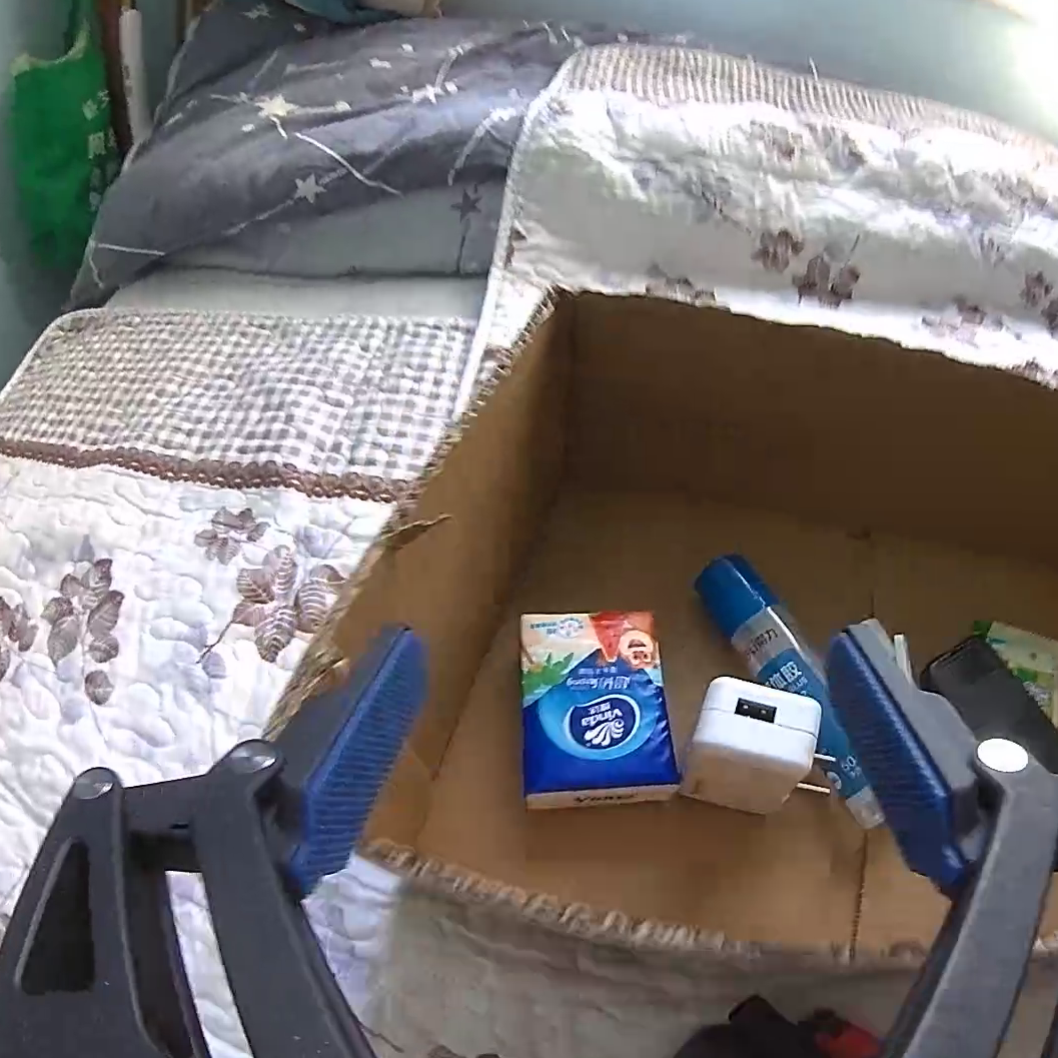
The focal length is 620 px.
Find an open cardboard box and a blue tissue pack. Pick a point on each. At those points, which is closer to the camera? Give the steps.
Open cardboard box: pixel (839, 890), depth ≈ 18.2 cm
Blue tissue pack: pixel (594, 715), depth ≈ 20.5 cm
Depths: 18.2 < 20.5
Closer: open cardboard box
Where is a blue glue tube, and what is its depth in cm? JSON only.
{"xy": [774, 660], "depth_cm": 23.0}
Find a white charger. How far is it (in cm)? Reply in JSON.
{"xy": [751, 745], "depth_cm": 17.2}
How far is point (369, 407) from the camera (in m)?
0.373
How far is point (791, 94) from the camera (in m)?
0.704
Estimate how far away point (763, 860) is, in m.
0.193
